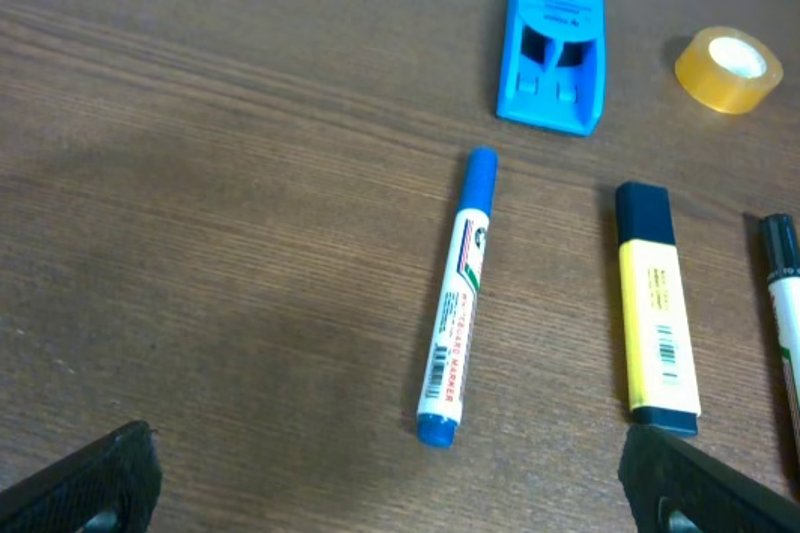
### how far forward along the gripper's axis is the blue marker at pixel <439, 401> relative to the finger tips
Report lengths in centimetres. Just the number.
6.7

### How far off is the tape roll from the hand's fingertips? Report lengths in centimetres. Just the number.
31.5

### What's the gripper-frame vertical offset between the gripper's line and the blue case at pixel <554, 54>? Report lengths in centimetres. Just the number. Use signs: + is down.
-6.7

### Does the blue case appear on the left or right relative to the tool tip?
right

### How far sideways must you move the gripper to be aligned with the yellow highlighter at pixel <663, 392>? Report lengths in centimetres. Just the number. Positive means right.
10.4

### What forward advance puts the fingertips level with the yellow highlighter? Report lengths in centimetres. Just the number.
8.0

### Does the blue marker at pixel <439, 401> appear on the left or right relative to the tool tip?
right

